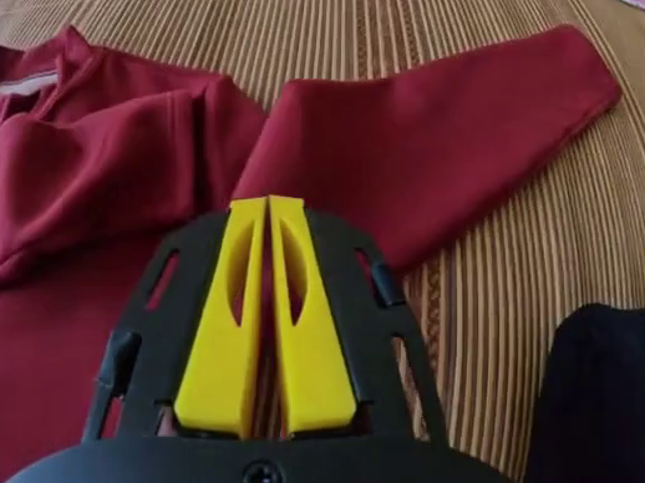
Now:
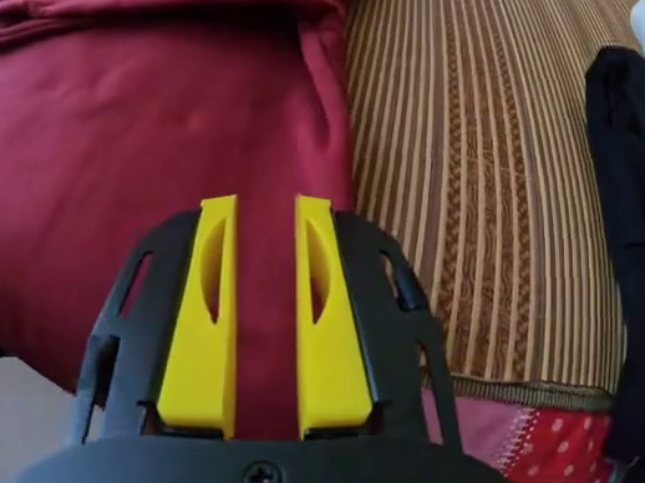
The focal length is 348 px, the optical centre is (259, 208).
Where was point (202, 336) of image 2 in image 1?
moved
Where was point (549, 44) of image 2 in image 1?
[509, 243]
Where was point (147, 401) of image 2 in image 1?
on the gripper
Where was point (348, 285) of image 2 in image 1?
moved
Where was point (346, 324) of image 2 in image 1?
moved
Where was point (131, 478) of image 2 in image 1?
on the gripper
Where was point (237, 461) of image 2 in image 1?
on the gripper
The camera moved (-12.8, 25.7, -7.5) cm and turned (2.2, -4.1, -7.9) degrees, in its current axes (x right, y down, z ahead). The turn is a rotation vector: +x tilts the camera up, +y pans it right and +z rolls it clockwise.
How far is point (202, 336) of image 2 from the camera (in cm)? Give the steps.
In image 1: it moved, so can't triangulate
Depth by eye ≈ 7.4 cm
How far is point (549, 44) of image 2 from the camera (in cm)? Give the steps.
In image 1: (509, 243)
Lens distortion: too large to triangulate
Depth by eye ≈ 29.6 cm
